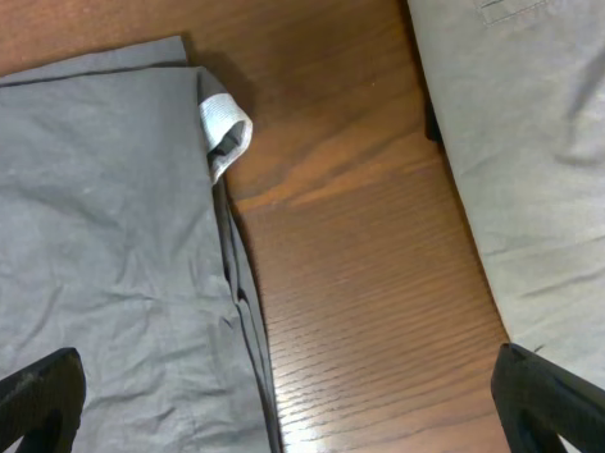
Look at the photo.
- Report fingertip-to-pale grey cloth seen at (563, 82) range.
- Around 233 millimeters.
